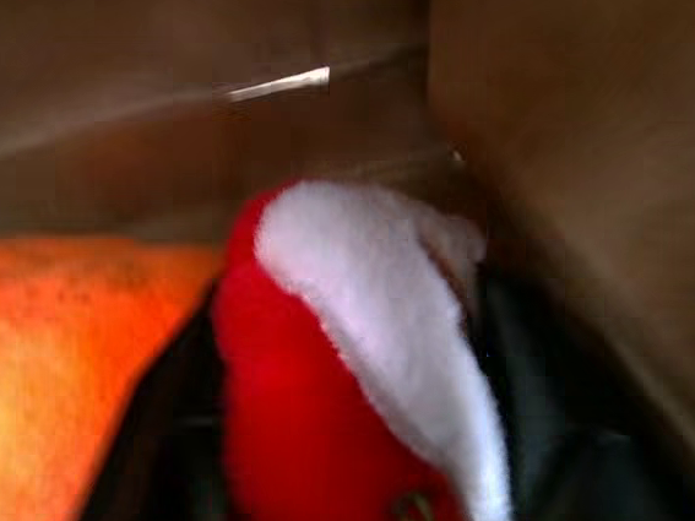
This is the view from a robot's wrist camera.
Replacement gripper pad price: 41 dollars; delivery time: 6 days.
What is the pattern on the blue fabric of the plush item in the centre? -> The fabric is red and plain.
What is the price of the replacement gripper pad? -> The replacement gripper pad costs 41 dollars.
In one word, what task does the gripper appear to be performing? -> Grasping
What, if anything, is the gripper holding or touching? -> The gripper's dark fingers appear to be on either side of a soft red and white plush item.
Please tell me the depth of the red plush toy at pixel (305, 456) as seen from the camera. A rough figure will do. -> Roughly 6 centimetres.
